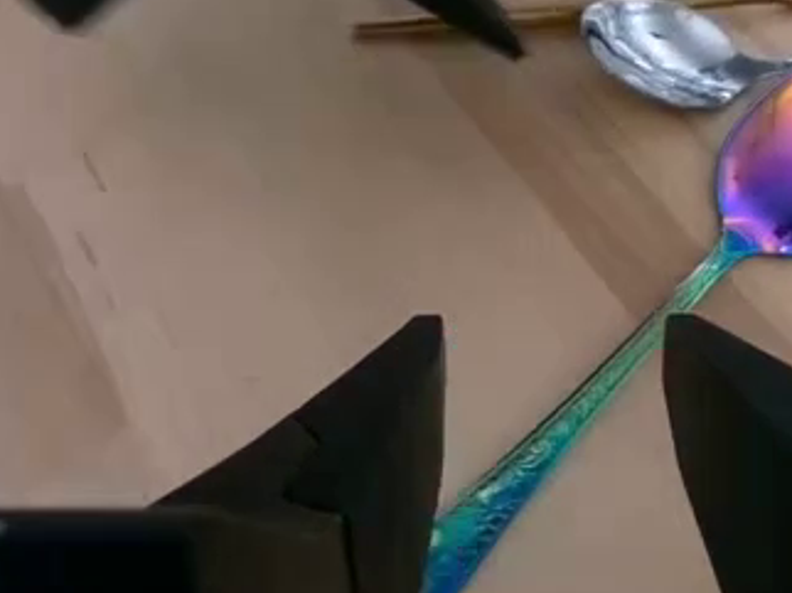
how much left or right till im lined up with the silver spoon near column 657, row 43
A. 3.6 centimeters to the left
B. 3.6 centimeters to the right
B
What advance is still needed to bring the fingertips level with the silver spoon near column 657, row 43?
A. 13.1 centimeters
B. 23.0 centimeters
A
How far above or below the gripper's pointing line is the gold handle near column 542, row 15 in the wrist camera image?
A. 2.4 centimeters up
B. 2.4 centimeters down
A
Could you estimate how far the gold handle near column 542, row 15 is from the camera?
A. 11.5 centimeters
B. 5.5 centimeters
C. 24.2 centimeters
D. 50.9 centimeters
C
Using the camera on my hand, how far up or down is the silver spoon near column 657, row 43 from where I point? (in cm)
1.9 centimeters up
